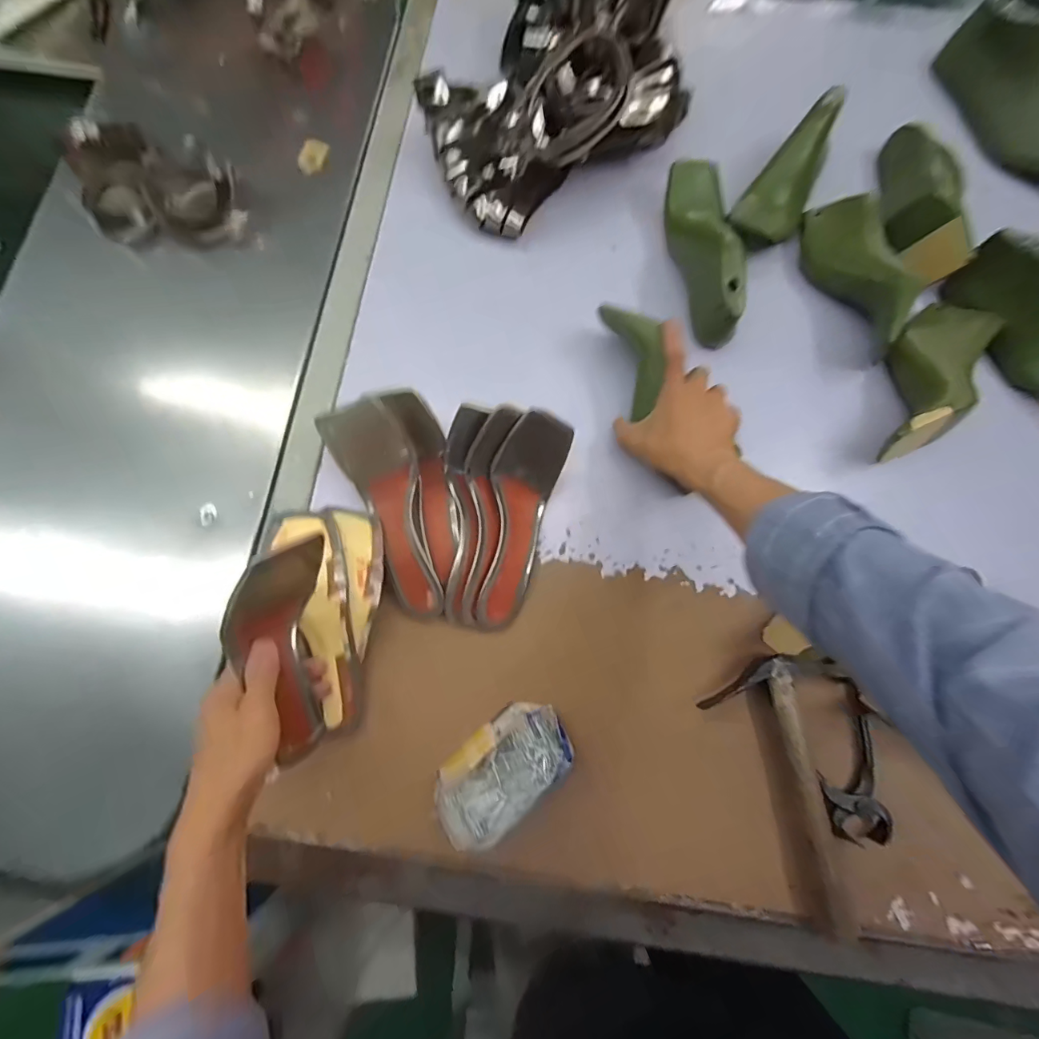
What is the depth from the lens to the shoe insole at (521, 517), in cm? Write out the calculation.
Opposite edges: (546, 411), (479, 627)
Real size parallel to the image plane ≈ 22.8 cm
Apparent size = √((546 - 479)² + (627 - 411)²) = 226 px
Focal length ≈ 460 px
Distance from the camera = focal length × real size / apparent size = 460 × 22.8 / 226 = 46.4 cm
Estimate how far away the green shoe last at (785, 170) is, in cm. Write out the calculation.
Opposite edges: (844, 90), (734, 229)
Real size parallel to the image plane ≈ 21.2 cm
Apparent size = √((844 - 734)² + (229 - 90)²) = 177 px
Distance from the camera = focal length × real size / apparent size = 460 × 21.2 / 177 = 55.1 cm
